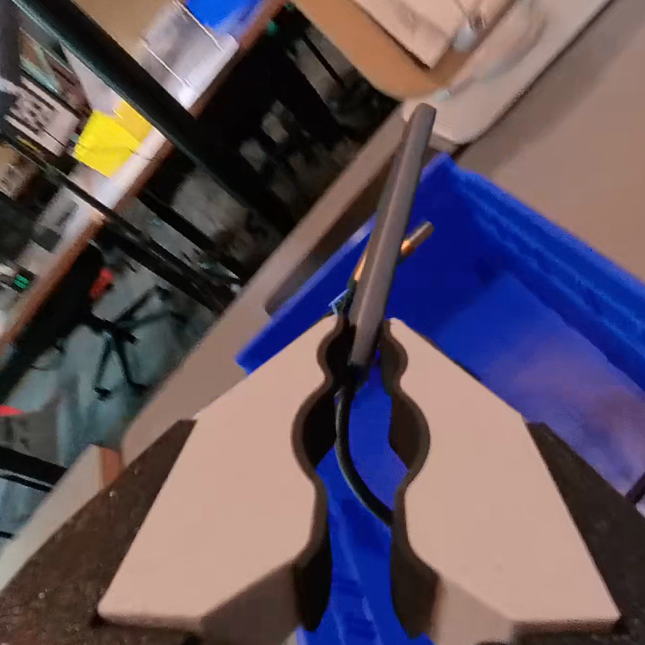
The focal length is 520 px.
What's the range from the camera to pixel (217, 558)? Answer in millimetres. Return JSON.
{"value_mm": 69}
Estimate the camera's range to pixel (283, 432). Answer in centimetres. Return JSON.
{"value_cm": 9.3}
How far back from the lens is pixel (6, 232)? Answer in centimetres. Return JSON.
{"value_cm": 260.2}
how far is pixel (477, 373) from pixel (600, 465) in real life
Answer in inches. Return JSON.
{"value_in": 4.3}
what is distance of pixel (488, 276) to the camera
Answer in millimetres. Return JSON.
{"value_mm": 407}
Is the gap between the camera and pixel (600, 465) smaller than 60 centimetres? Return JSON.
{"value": true}
